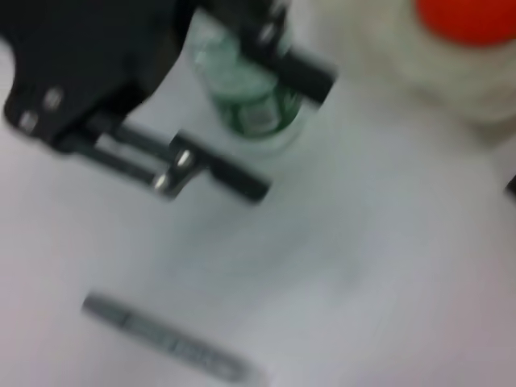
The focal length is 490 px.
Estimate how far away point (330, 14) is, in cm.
36.0
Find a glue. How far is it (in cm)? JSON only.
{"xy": [162, 339], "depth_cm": 30.9}
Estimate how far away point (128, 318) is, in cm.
31.8
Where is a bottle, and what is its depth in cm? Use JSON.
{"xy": [254, 113], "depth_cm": 29.1}
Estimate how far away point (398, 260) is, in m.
0.311
